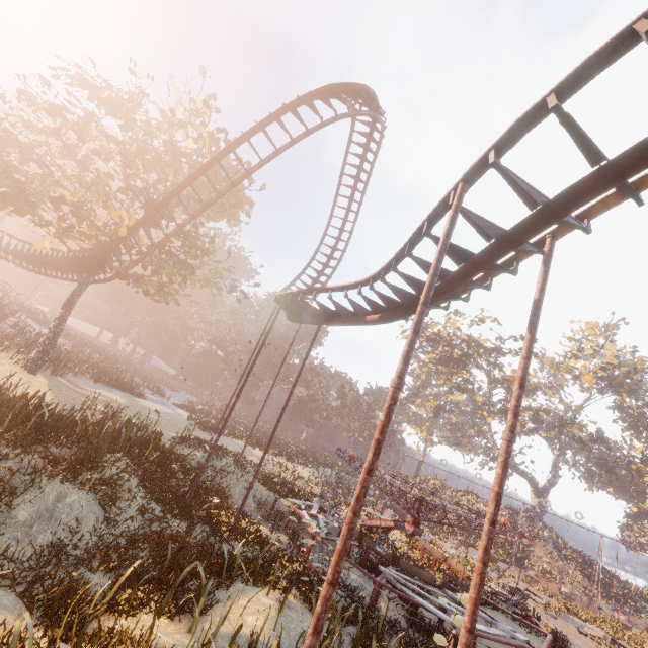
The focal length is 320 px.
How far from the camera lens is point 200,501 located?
1402 centimetres

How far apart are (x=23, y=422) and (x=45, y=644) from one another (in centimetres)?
824

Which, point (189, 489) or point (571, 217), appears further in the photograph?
point (189, 489)

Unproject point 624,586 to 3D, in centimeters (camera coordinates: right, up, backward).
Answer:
(3272, -2864, -3531)

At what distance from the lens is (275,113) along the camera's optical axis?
50.5 feet

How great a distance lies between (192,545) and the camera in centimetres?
1068

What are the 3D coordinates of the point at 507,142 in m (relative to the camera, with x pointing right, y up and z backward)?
(2.93, 2.90, -5.17)

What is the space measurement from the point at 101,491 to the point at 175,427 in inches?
599

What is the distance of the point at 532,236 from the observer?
5336 millimetres

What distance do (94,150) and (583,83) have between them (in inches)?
822

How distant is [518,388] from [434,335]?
135 ft

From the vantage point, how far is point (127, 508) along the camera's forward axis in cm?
970

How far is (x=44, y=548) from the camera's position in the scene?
715 cm

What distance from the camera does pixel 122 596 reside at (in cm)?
686

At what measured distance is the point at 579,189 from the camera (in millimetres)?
4590

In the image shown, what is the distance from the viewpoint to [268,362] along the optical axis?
70.1 meters

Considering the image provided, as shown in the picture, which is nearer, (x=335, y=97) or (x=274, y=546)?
(x=274, y=546)

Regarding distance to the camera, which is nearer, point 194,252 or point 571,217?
point 571,217

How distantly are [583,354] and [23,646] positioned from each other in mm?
63399

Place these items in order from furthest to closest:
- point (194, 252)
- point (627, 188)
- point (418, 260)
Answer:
point (194, 252), point (418, 260), point (627, 188)

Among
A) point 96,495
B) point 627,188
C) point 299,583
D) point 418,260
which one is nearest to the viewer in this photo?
point 627,188

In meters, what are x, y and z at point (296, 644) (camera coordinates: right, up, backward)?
(-0.64, -7.31, -7.39)

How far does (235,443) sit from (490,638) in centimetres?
2278
